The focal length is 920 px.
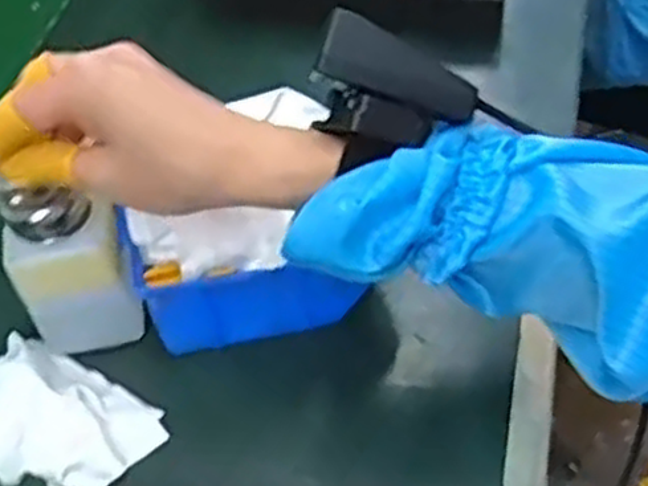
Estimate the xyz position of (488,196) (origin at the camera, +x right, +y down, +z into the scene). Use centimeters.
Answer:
(7.1, -2.0, 39.6)

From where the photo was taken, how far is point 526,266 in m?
0.41

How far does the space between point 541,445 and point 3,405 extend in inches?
10.80

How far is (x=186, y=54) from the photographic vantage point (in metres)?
0.78

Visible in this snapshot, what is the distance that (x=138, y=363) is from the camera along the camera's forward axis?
1.708ft

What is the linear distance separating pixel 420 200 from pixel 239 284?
134 mm

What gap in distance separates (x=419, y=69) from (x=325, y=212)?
0.239 ft

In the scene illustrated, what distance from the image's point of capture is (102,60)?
0.41 metres

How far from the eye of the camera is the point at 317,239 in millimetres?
390

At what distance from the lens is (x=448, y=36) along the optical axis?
0.69 metres

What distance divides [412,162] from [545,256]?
7.3cm

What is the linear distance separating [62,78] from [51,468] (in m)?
0.19

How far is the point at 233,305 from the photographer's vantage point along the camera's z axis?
0.50 meters

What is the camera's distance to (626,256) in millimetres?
374

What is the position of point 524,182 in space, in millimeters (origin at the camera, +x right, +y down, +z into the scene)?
(88, -27, 398)

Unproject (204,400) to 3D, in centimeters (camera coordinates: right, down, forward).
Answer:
(-6.3, 8.5, 50.1)

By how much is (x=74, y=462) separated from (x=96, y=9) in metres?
0.43

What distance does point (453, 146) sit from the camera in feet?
1.30
